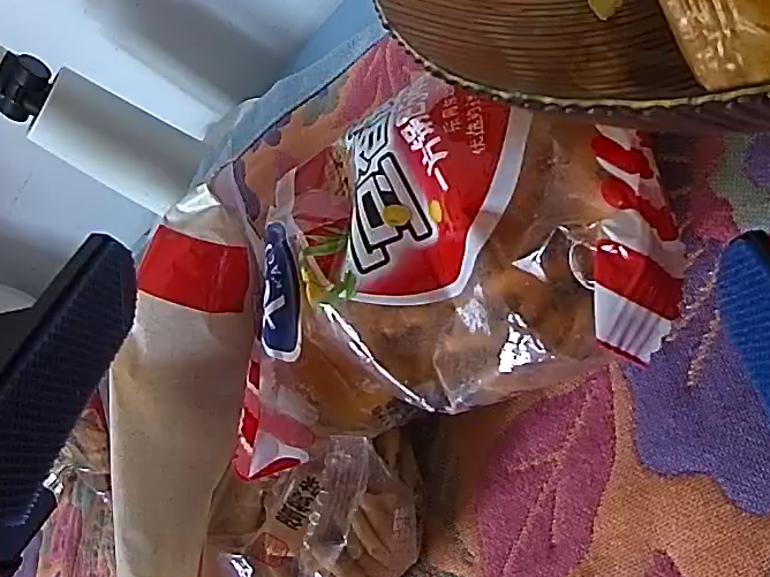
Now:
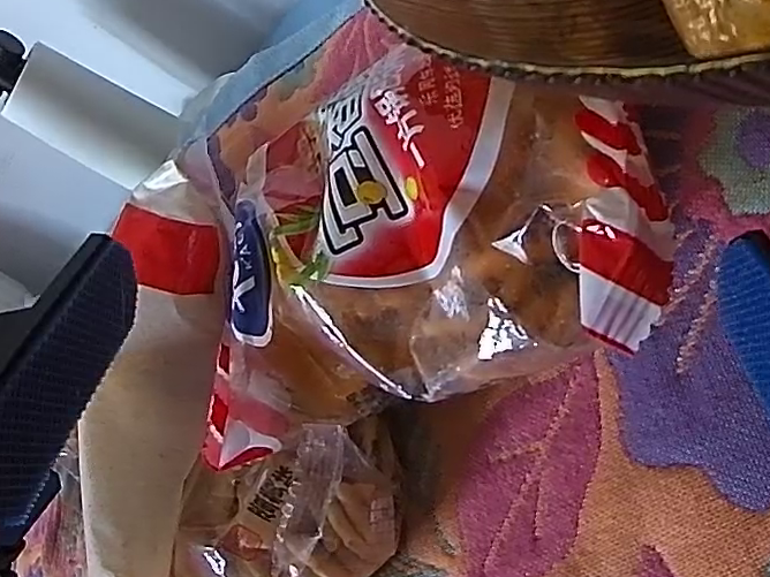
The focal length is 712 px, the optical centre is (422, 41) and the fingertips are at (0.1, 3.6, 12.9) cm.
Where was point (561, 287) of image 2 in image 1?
[577, 303]
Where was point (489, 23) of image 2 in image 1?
[508, 53]
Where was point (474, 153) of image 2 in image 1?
[495, 178]
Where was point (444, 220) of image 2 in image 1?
[467, 240]
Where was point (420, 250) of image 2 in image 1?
[443, 269]
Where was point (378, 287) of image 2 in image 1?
[403, 304]
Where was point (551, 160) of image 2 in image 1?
[568, 183]
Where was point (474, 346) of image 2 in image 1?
[494, 359]
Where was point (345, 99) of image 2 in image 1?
[371, 126]
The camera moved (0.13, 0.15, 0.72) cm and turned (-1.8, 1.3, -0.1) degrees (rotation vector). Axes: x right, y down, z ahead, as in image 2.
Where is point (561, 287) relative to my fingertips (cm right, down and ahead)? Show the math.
Same point in image 1: (577, 303)
Lens distortion: too large to triangulate
Estimated depth ≈ 11.7 cm
Right of the camera ≈ 2.4 cm
Down from the camera ≈ 4.3 cm
Offset = (right, down, depth) - fingertips = (2.4, 4.3, 11.7) - (0.1, 3.6, 12.9) = (2.3, 0.7, -1.2) cm
If I closed now, would that point be between the fingertips? maybe
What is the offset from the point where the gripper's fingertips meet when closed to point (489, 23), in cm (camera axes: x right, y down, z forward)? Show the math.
Same point in image 1: (508, 53)
Lens distortion: small
With the camera's turn undone = (508, 53) rotated by (1.8, -1.3, 0.1) degrees = (492, 31)
Parallax in y = 31 - 23 = 8 px, too small to triangulate
Estimated depth ≈ 14.4 cm
Right of the camera = (x - centre x) * depth / focal length = (489 - 422) * 14.4 / 712 = 1.4 cm
Down from the camera = (y - centre y) * depth / focal length = (23 - 41) * 14.4 / 712 = -0.4 cm
Offset = (right, down, depth) - fingertips = (1.4, -0.4, 14.4) - (0.1, 3.6, 12.9) = (1.3, -4.0, 1.5) cm
If I closed now, would that point be between the fingertips? no
